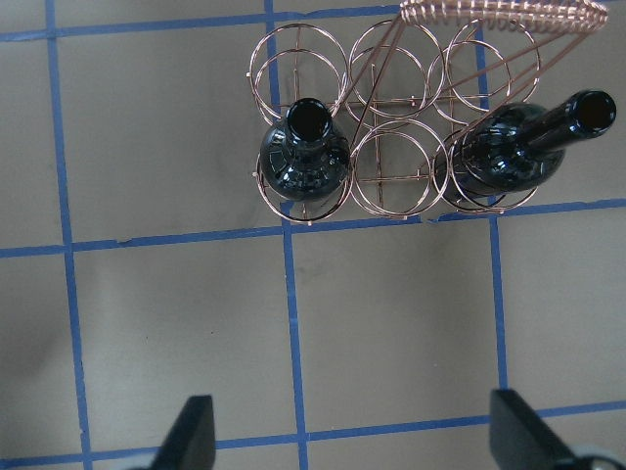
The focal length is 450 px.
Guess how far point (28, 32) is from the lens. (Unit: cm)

49.6 cm

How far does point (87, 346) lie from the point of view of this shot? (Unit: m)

0.506 m

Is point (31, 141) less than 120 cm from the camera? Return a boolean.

true

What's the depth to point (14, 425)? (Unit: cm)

50.5 cm

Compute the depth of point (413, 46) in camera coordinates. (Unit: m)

0.515 m

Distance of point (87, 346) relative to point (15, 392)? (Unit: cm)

9.7 cm

